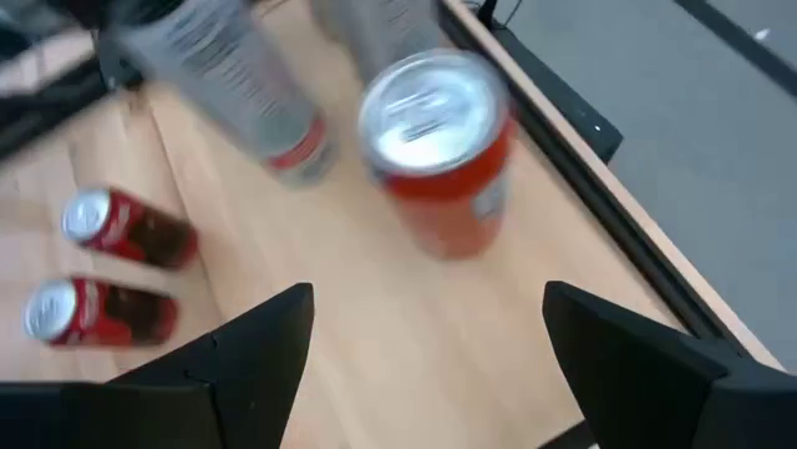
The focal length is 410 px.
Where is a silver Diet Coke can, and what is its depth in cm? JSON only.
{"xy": [197, 44], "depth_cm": 17.1}
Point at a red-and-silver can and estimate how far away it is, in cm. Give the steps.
Position in the image: (92, 312)
Endpoints: (100, 281), (100, 344)
Span in pixels = 344 - 281 = 63 px
Real span ≈ 5.8 cm
Distance = focal length × real span / span in pixels = 410 × 5.8 / 63 = 37.7 cm
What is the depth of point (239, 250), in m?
0.467
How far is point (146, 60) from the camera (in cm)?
17.5
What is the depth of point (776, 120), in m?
1.175
